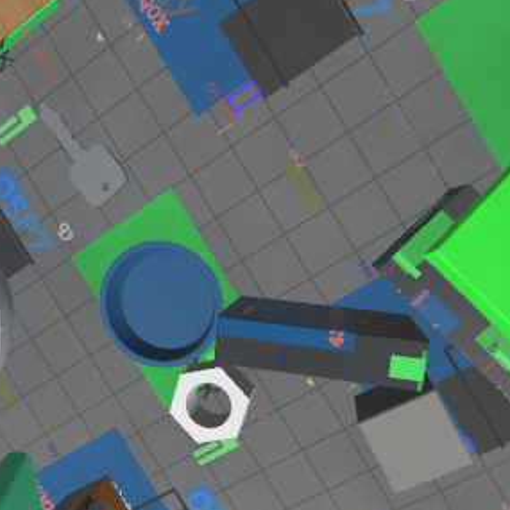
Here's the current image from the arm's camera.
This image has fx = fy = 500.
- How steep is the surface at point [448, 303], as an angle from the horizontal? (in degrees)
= 0
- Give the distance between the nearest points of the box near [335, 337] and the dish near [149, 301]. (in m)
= 0.006
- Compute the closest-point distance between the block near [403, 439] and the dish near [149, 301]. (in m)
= 0.066
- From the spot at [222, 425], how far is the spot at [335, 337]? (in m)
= 0.075
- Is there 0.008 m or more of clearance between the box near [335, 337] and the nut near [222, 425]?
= Yep.
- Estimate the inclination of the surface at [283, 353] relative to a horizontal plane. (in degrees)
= 0
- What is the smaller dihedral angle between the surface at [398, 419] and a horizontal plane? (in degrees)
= 1
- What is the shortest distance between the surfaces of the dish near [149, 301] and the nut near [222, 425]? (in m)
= 0.003
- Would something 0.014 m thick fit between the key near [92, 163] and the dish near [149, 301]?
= Yep.
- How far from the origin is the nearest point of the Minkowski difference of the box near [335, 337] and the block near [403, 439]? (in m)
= 0.008
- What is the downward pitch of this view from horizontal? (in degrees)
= 80
